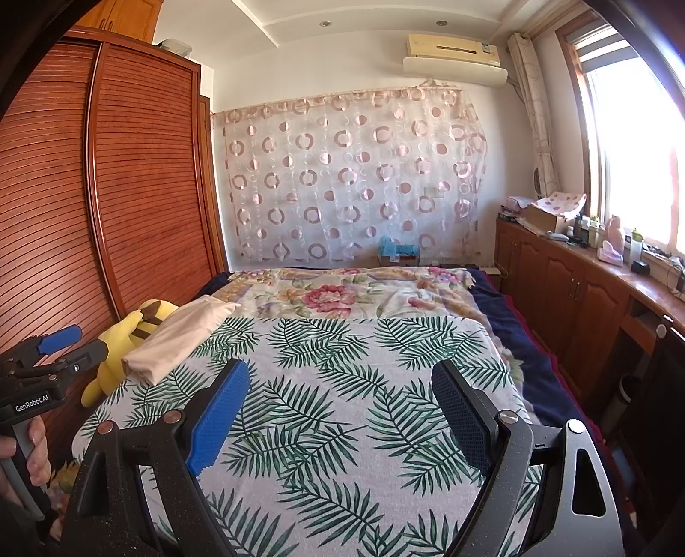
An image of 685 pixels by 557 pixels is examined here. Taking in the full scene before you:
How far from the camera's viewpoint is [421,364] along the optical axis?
1.382ft

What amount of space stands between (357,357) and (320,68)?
2.339 m

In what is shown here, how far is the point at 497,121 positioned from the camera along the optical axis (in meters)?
1.610

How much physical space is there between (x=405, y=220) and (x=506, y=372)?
1.890 metres

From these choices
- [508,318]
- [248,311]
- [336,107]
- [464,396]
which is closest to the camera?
[464,396]

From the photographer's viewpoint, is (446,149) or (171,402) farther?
(446,149)

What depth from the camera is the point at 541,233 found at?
1.363 meters

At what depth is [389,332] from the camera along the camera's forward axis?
20.46 inches

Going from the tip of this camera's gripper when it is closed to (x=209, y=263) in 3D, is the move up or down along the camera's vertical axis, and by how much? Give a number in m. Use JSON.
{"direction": "up", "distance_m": 0.199}

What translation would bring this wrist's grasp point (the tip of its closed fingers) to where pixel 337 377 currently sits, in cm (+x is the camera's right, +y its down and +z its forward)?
(-0.6, 10.1, 28.8)

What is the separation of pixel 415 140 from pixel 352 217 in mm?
840

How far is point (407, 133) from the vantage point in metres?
1.786

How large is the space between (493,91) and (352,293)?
7.087 ft

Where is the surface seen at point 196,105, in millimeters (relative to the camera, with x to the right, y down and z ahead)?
(-789, -1024, 1017)

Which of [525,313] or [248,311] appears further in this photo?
[525,313]

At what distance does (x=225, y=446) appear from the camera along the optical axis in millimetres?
294

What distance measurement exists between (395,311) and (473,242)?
1423mm

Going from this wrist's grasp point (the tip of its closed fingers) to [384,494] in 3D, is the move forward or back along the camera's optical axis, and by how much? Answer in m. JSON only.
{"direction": "forward", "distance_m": 0.096}

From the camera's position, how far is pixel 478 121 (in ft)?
5.371

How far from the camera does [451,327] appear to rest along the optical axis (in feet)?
1.669

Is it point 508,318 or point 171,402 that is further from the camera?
point 508,318

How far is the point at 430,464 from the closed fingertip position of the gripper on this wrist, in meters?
0.232

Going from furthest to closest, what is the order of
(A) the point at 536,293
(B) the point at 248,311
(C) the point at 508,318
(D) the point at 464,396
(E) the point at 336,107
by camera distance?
(E) the point at 336,107
(A) the point at 536,293
(B) the point at 248,311
(C) the point at 508,318
(D) the point at 464,396

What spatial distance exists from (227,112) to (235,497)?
2645 mm

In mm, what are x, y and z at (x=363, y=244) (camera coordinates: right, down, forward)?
(191, -405, 2206)

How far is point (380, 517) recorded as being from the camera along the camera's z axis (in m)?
0.199

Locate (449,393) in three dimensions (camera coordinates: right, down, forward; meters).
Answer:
(0.046, 0.043, 0.101)
